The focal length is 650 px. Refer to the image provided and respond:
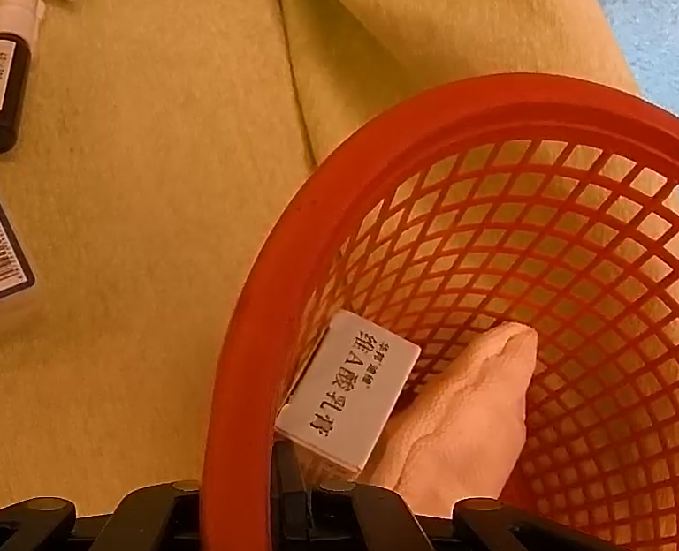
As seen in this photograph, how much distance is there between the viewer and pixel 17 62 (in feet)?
0.69

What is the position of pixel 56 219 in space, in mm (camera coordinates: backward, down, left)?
(-225, -21, 102)

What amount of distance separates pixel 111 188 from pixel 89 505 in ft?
0.39

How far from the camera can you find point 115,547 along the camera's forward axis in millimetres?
73

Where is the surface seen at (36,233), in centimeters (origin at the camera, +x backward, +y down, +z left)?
(-21.9, -1.6, 10.7)

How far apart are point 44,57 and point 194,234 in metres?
0.09

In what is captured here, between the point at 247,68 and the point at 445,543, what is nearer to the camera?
the point at 445,543

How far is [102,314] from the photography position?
0.23 m

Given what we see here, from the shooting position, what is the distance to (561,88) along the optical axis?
4.81 inches

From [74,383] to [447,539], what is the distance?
0.17 meters

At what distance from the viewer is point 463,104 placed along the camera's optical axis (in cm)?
11.5

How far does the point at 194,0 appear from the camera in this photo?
28.2cm

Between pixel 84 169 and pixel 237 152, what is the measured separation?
0.224 feet

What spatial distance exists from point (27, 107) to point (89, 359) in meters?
0.10

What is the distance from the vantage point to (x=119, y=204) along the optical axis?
24.1 cm

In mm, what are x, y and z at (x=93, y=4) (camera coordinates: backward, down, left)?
(-249, -116, 100)

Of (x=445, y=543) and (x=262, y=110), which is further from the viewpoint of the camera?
(x=262, y=110)

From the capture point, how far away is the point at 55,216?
8.83 inches

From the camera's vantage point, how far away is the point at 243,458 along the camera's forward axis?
85 millimetres

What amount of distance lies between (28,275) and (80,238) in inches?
1.50
